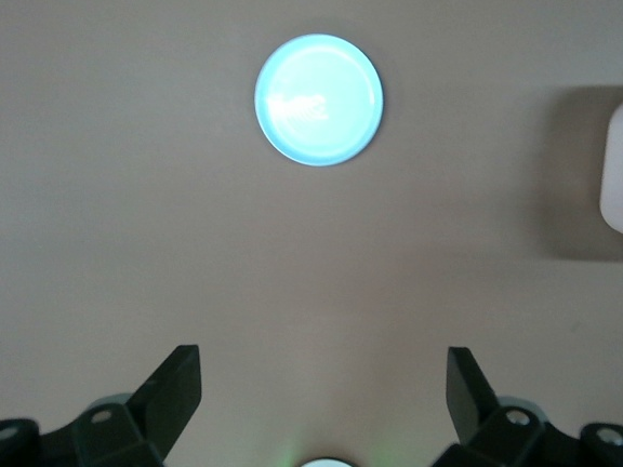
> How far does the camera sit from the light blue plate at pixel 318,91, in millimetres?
616 millimeters.
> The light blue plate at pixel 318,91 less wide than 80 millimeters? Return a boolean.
False
